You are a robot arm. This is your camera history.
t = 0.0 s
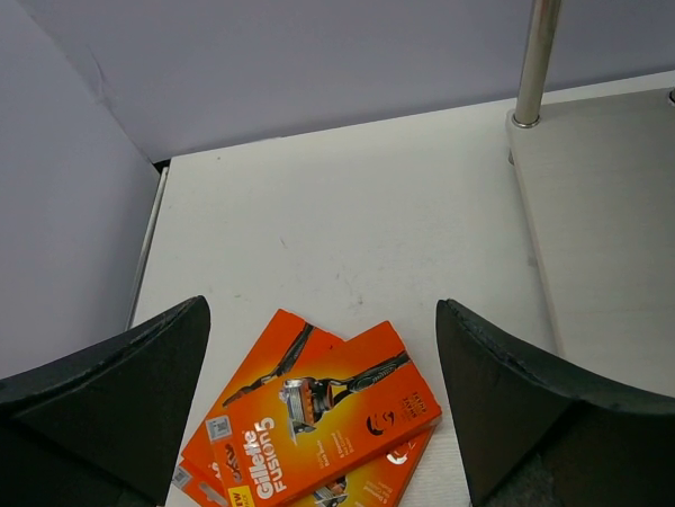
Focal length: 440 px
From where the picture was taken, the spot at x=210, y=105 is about 609 millimeters away.
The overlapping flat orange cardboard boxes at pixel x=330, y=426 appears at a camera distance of 385 millimeters.
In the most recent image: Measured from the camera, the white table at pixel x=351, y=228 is 548 millimeters away.
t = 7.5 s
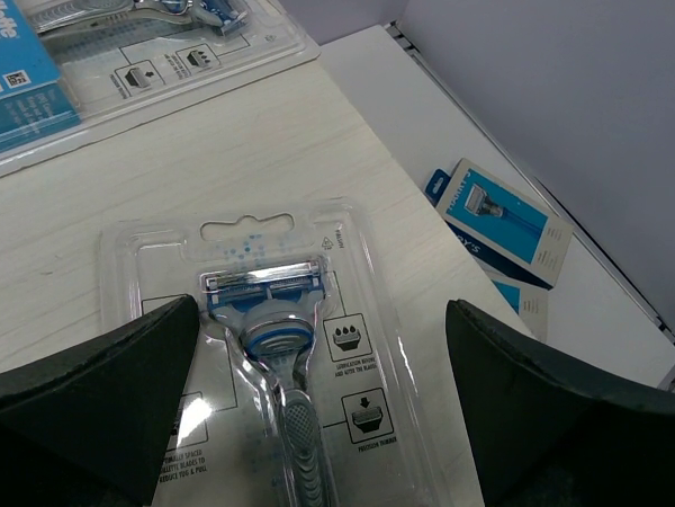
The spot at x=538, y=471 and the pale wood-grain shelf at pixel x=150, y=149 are 169 millimeters apart.
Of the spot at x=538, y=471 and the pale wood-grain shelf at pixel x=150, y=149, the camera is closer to the spot at x=538, y=471.
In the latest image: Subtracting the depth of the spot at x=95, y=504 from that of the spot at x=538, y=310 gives 472 millimeters.
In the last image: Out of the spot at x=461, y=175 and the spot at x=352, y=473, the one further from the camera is the spot at x=461, y=175.
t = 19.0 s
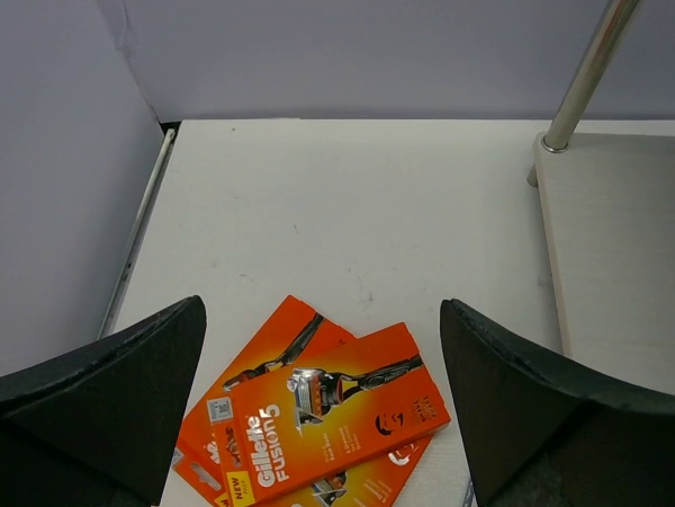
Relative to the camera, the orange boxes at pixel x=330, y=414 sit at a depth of 388 millimeters.
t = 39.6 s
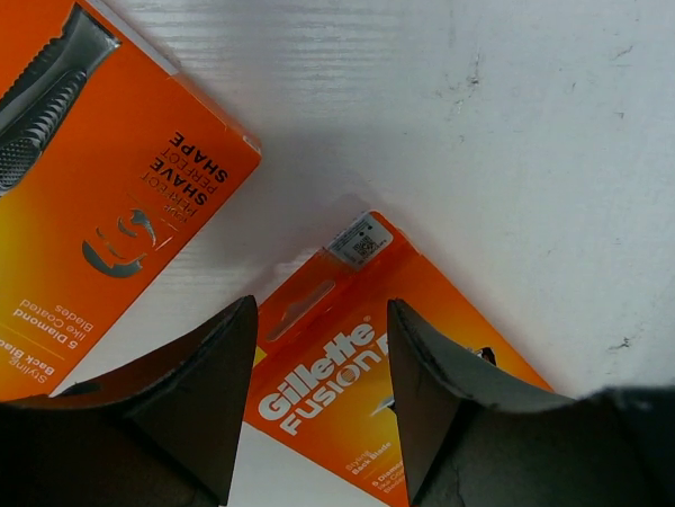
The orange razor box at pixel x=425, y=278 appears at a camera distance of 168 millimeters.
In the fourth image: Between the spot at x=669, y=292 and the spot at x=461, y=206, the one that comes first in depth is the spot at x=461, y=206.
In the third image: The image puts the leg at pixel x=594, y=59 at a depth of 403 millimeters.
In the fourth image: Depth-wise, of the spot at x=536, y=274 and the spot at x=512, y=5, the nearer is the spot at x=512, y=5.
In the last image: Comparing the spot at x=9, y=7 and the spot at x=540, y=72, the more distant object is the spot at x=540, y=72.
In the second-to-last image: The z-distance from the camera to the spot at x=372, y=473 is 384 millimeters.
